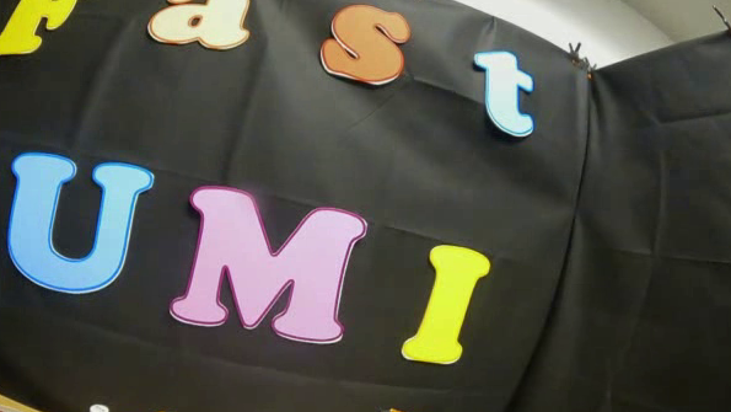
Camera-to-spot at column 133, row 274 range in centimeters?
64.9 cm.
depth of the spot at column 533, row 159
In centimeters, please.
97.1 cm.
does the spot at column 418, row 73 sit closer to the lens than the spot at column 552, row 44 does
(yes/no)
Yes.
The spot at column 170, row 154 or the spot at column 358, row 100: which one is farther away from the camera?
The spot at column 358, row 100.
